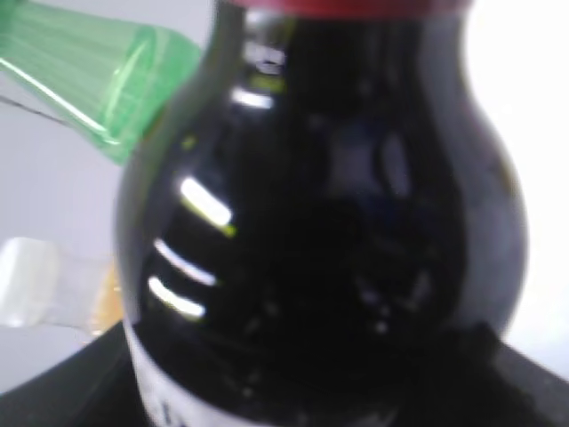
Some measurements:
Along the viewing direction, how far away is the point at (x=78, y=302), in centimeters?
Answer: 21.4 centimeters.
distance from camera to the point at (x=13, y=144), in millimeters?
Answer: 367 millimeters.
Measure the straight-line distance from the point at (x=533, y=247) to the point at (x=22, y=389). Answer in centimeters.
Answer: 20.5 centimeters.
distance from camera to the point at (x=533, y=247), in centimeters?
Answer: 20.3 centimeters.
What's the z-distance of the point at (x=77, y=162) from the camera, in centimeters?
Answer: 39.6 centimeters.
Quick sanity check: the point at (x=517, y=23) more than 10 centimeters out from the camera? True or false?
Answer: True.
